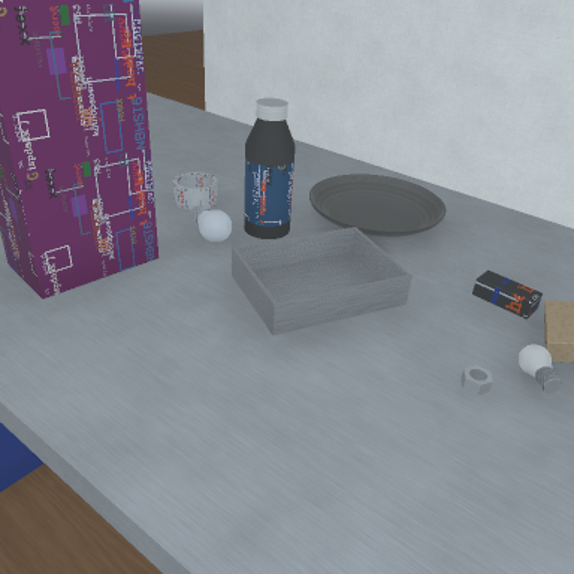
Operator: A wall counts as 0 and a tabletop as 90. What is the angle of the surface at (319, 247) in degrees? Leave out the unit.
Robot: 0
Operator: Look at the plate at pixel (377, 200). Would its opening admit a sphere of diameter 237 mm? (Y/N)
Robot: N.
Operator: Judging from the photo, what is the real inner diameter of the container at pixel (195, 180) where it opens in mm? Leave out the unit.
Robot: 40
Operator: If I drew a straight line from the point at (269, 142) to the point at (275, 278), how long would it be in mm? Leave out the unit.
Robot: 129
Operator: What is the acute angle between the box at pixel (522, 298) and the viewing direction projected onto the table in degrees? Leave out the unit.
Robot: 49
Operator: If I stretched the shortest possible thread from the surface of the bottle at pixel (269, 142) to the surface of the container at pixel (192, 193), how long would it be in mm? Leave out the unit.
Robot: 50
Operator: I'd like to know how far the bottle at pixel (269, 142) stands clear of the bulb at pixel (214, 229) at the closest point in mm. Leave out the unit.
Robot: 19
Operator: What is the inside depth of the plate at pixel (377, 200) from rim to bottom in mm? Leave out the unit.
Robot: 17
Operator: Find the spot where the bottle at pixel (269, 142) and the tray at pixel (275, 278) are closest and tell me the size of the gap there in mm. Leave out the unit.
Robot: 51
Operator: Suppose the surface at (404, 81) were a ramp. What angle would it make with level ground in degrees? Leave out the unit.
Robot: 90
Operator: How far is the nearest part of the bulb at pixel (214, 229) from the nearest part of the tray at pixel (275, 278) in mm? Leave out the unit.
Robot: 51
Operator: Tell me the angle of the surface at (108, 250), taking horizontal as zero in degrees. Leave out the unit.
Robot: 90
